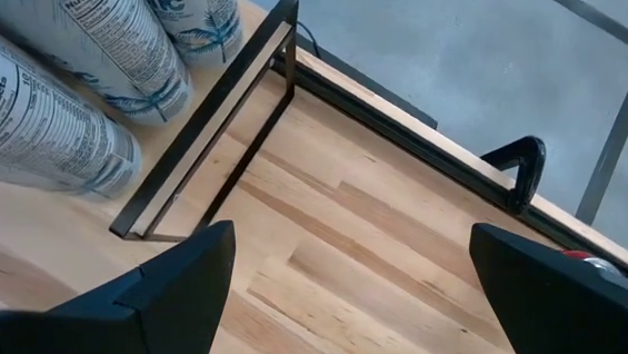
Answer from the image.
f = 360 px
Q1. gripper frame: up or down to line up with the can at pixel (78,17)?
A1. Up.

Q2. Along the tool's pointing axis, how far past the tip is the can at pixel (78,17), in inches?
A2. 2.4 in.

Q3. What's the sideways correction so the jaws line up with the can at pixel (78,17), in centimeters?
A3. Left 11.1 cm.

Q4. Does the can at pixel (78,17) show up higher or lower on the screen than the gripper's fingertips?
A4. Higher.

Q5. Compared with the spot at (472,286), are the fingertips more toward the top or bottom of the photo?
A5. Top.

